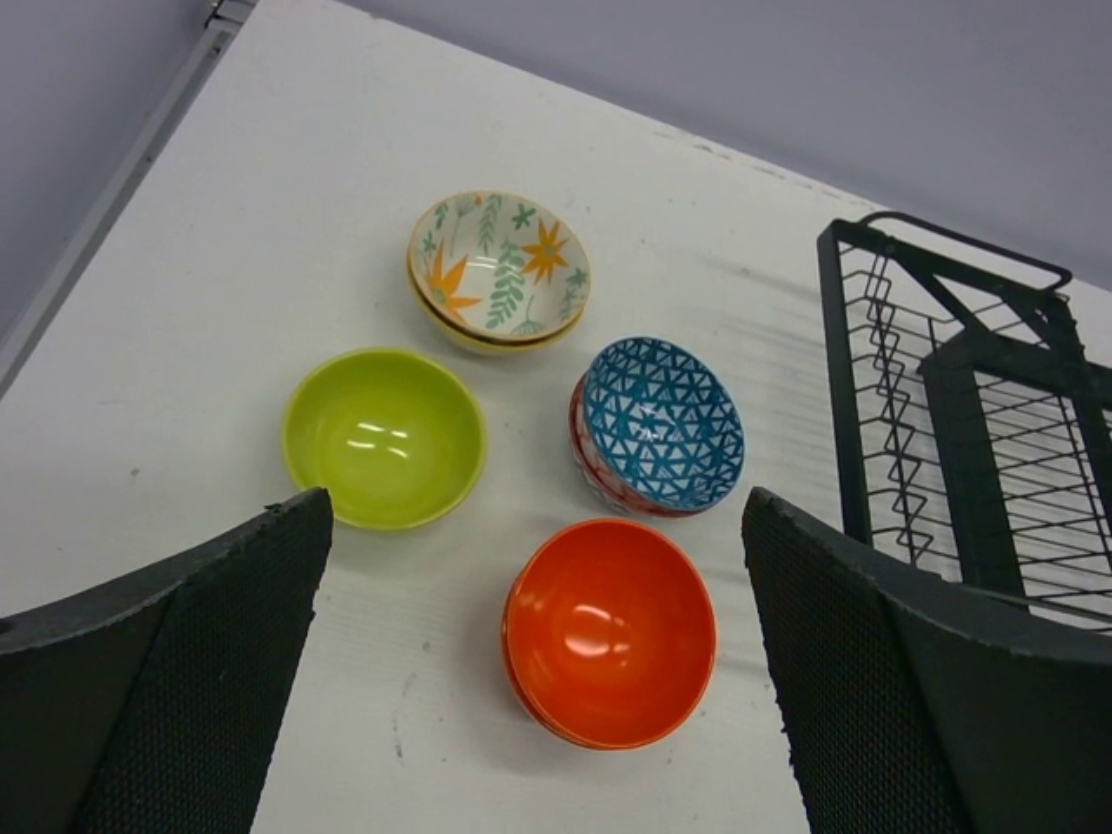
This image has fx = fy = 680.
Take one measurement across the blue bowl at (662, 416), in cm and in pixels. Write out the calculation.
True size ~ 11.8 cm
Opposite edges: (597, 356), (731, 490)
Size in pixels = sqrt((731 - 597)**2 + (490 - 356)**2) = 190 px
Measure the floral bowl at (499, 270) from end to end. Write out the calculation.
True size ~ 12.0 cm
Opposite edges: (410, 240), (586, 299)
Size in pixels = sqrt((586 - 410)**2 + (299 - 240)**2) = 186 px
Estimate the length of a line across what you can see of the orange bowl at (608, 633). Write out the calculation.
True size ~ 11.3 cm
Opposite edges: (609, 518), (609, 747)
Size in pixels = 747 - 518 = 229 px
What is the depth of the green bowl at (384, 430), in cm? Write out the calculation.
True size ~ 10.8 cm
Opposite edges: (284, 439), (483, 439)
Size in pixels = 483 - 284 = 199 px
Depth = focal length * true size / size in pixels = 680 * 10.8 / 199 = 36.9 cm
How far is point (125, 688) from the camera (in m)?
0.08
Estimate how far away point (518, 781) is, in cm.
36.8
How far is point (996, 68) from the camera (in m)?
0.60
